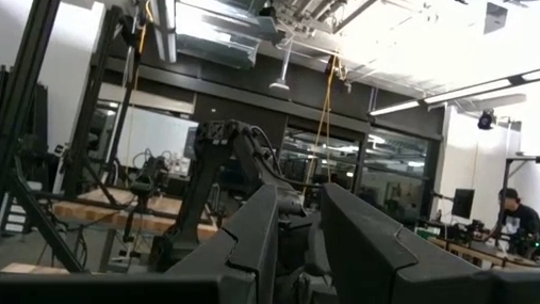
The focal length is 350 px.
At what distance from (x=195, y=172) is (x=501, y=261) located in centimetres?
327.9

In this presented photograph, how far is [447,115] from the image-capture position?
553.1 centimetres

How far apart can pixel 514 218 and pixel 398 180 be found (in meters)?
2.102

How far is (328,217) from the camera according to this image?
0.097m

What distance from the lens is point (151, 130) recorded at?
4646mm

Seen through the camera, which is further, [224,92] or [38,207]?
[224,92]

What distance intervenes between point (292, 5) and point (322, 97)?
1.842 meters

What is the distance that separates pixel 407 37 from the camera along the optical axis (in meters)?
3.880

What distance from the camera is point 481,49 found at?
3751mm

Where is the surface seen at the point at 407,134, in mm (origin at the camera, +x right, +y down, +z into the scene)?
(2230, -280, 5580)

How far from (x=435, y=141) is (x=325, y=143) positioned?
1.926 meters

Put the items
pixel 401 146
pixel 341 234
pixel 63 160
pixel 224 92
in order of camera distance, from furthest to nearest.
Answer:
1. pixel 401 146
2. pixel 224 92
3. pixel 63 160
4. pixel 341 234

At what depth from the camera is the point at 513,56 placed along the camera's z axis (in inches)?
143.47

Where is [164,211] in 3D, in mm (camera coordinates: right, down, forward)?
(-572, 323, 1898)

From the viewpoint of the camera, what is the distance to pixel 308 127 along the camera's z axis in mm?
5258

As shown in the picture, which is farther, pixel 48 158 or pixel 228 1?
pixel 228 1

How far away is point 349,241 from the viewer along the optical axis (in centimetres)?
8.1

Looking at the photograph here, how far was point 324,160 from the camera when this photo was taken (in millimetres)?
5270

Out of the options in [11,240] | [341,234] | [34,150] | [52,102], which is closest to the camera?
[341,234]

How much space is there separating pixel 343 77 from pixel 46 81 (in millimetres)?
3824

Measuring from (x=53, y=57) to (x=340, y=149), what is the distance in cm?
392.2

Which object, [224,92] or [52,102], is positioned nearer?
[52,102]

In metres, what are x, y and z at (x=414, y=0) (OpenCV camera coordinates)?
(1.406, -1.467, 3.286)
